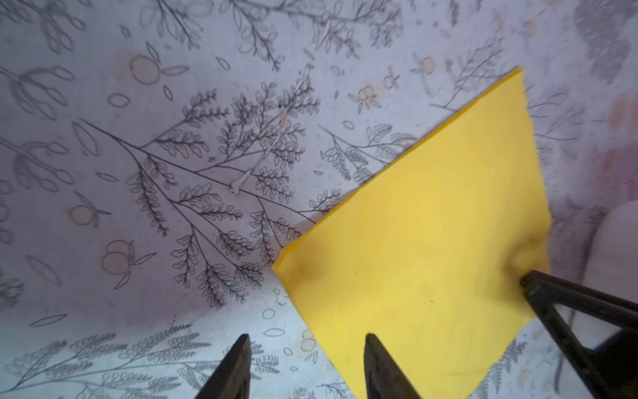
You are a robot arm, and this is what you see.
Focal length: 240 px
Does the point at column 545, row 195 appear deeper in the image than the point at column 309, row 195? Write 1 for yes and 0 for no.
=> 1
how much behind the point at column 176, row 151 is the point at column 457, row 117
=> Approx. 54 mm
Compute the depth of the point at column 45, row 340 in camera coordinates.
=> Approx. 83 mm
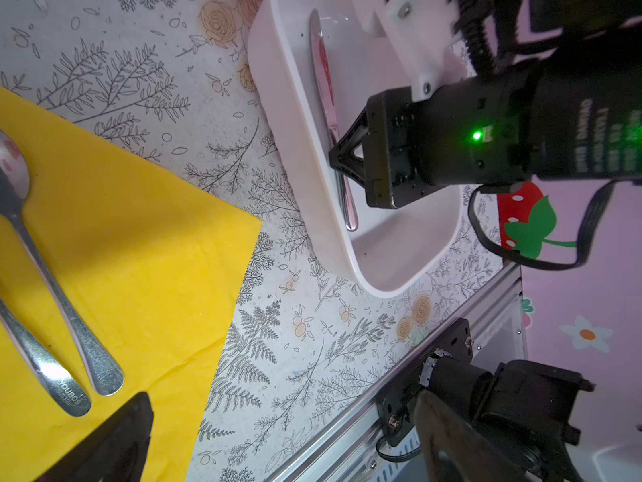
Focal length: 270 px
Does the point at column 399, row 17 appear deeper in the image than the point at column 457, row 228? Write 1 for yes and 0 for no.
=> 0
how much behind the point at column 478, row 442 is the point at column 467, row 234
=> Approx. 369 mm
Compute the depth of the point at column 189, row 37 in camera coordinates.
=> Approx. 188 mm
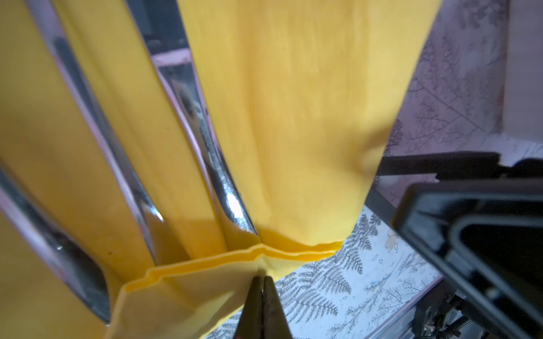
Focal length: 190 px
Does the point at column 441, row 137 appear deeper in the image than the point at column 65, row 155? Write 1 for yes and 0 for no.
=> 1
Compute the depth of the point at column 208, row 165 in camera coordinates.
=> Approx. 71 mm
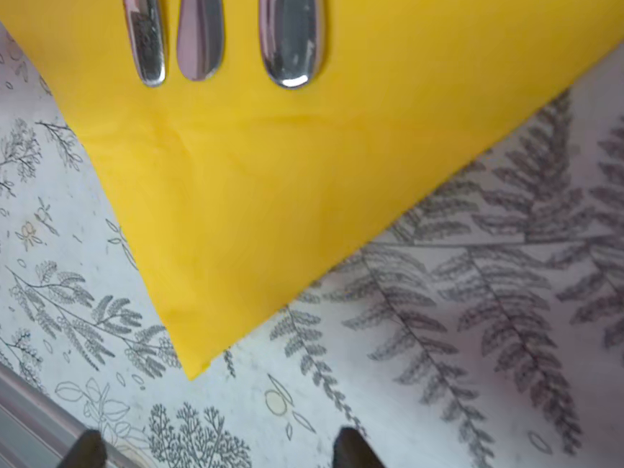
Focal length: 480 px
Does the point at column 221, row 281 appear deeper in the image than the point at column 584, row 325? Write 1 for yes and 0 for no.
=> 1
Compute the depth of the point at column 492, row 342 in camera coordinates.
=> Approx. 120 mm
